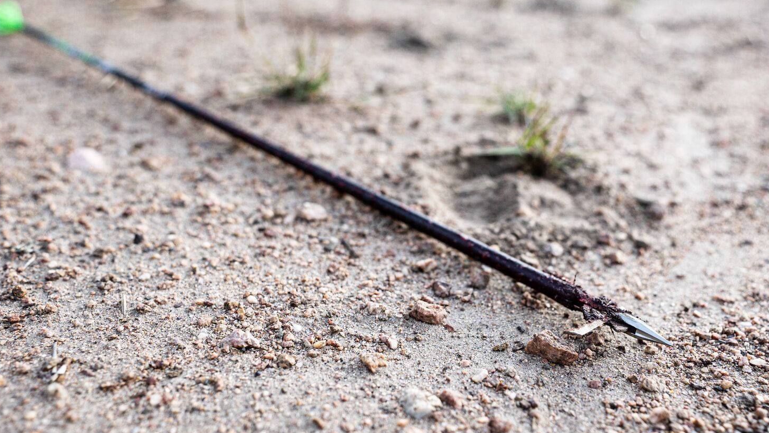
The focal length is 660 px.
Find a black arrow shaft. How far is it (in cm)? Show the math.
Position in the image: (359, 194)
Endpoints: (24, 28), (610, 315)
Span in pixels = √((610 - 24)² + (315 - 28)²) = 653 px
Physical span ≈ 43.0 cm
Distance from the camera = focal length × physical span / span in pixels = 660 × 43.0 / 653 = 43.5 cm
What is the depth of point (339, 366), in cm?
37.0
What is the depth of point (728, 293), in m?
0.422
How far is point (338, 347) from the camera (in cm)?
37.9
